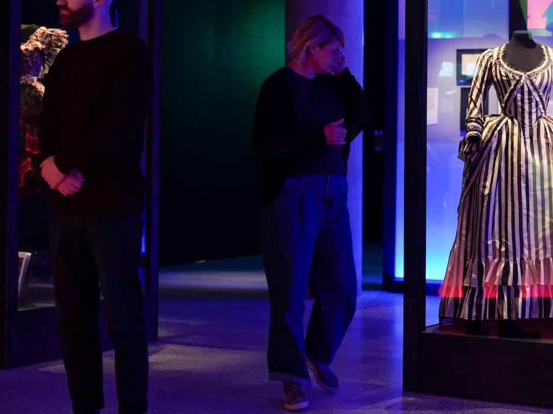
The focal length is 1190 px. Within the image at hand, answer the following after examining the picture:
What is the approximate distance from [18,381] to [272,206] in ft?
4.75

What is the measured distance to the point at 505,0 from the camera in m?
4.81

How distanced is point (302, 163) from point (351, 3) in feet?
11.9

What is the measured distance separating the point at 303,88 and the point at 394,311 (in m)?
3.04

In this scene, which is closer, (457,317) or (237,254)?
(457,317)

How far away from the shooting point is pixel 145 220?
20.6 ft

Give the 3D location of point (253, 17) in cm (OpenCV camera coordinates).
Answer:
(-21, -172, 1070)

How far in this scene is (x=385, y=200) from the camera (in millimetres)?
8379

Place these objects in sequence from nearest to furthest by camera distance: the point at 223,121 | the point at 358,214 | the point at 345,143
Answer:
the point at 345,143, the point at 358,214, the point at 223,121

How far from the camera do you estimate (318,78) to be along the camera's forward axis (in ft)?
15.3

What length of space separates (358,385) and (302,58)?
1439 millimetres

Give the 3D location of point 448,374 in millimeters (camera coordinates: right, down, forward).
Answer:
(700, 680, 4807)

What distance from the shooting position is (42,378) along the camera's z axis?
5.25 metres

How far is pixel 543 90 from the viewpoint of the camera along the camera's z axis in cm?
493

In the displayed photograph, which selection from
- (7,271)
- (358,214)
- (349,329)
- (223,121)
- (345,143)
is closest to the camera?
(345,143)

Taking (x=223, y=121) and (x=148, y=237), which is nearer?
(x=148, y=237)

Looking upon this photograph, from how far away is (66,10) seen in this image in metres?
3.95

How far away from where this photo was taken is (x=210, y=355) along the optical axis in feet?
19.0

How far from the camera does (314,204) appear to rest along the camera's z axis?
4592mm

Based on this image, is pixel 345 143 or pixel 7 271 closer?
pixel 345 143

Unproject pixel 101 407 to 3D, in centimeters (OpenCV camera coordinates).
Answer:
(-59, 68, 409)

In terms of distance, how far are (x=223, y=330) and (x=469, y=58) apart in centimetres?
233

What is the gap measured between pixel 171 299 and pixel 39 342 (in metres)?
2.28
